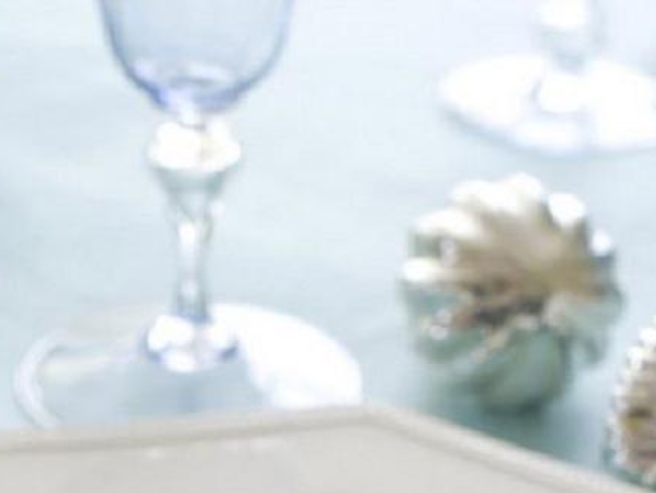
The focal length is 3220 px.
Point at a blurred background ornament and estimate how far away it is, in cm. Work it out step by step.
Pixel: (511, 288)
Endpoints: (477, 182), (544, 401)
Size in pixels = sqrt((544 - 477)^2 + (401 - 182)^2) = 229 px
Physical size: about 6.0 cm
Distance from the camera = focal length * physical size / size in pixels = 3220 * 6.0 / 229 = 84.4 cm
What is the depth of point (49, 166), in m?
0.997
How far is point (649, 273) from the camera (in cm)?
94.0
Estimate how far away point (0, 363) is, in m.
0.895
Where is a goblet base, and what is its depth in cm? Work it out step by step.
Pixel: (164, 390)
Endpoints: (15, 381), (355, 363)
Size in pixels = sqrt((355 - 15)^2 + (381 - 363)^2) = 340 px
Physical size: about 9.4 cm
Distance from the camera = focal length * physical size / size in pixels = 3220 * 9.4 / 340 = 89.0 cm
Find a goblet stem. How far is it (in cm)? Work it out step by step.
Pixel: (194, 226)
Endpoints: (188, 369), (194, 123)
Size in pixels = sqrt((194 - 188)^2 + (369 - 123)^2) = 246 px
Physical size: about 6.7 cm
Distance from the camera = focal length * physical size / size in pixels = 3220 * 6.7 / 246 = 87.7 cm
